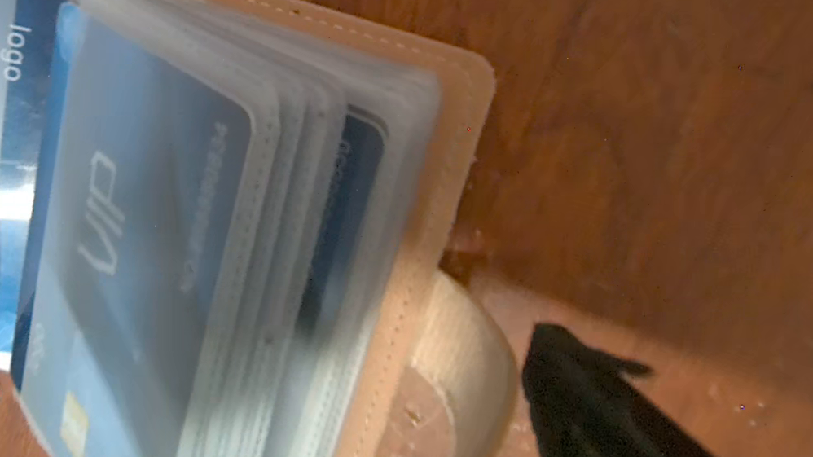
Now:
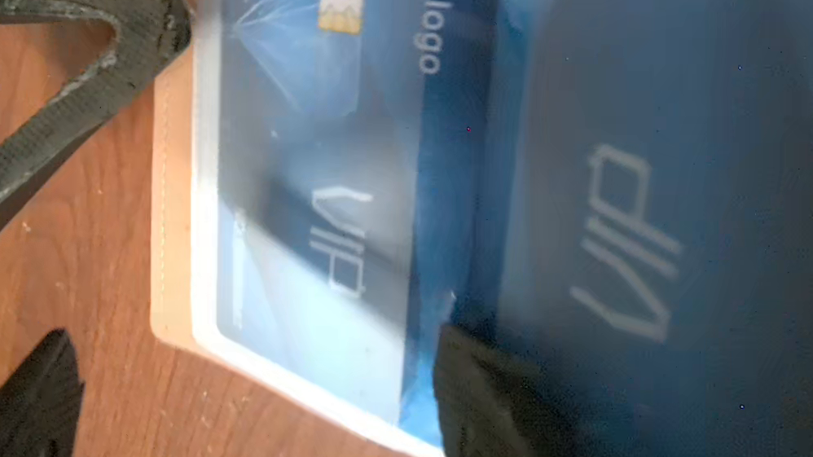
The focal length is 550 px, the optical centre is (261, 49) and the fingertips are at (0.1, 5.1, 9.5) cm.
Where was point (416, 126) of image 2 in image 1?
out of view
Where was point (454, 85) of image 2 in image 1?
[31, 92]
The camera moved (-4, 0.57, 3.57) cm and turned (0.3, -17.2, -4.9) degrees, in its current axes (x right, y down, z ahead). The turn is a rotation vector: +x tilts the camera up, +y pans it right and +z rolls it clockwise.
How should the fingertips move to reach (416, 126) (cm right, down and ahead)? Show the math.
Same point in image 1: out of view, so can't triangulate
Depth: about 8.9 cm
Right of the camera = (x - centre x) * depth / focal length = (416 - 261) * 8.9 / 550 = 2.5 cm
Down from the camera = (y - centre y) * depth / focal length = (126 - 49) * 8.9 / 550 = 1.2 cm
Offset = (right, down, depth) - fingertips = (2.5, 1.2, 8.9) - (0.1, 5.1, 9.5) = (2.4, -3.9, -0.6) cm
Between the fingers? no
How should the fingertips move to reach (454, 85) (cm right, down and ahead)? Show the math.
Same point in image 1: (31, 92)
Lens distortion: small
With the camera's turn undone = (31, 92) rotated by (-0.3, 17.2, 4.9) degrees = (205, 80)
Disparity in x = 205 - 454 = -249 px
Pixels from centre = 205 - 261 = -56 px
Depth = (focal length * move right - pixels from centre * move ahead) / disparity = (550 * (-4) - (-56) * 3.57) / (-249) = (-2200 - (-199.92)) / (-249) = -2000.08 / (-249) = 8.0 cm
Right of the camera = (x - centre x) * depth / focal length = (454 - 261) * 8.0 / 550 = 2.8 cm
Down from the camera = (y - centre y) * depth / focal length = (85 - 49) * 8.0 / 550 = 0.5 cm
Offset = (right, down, depth) - fingertips = (2.8, 0.5, 8.0) - (0.1, 5.1, 9.5) = (2.7, -4.6, -1.5) cm
Between the fingers? no
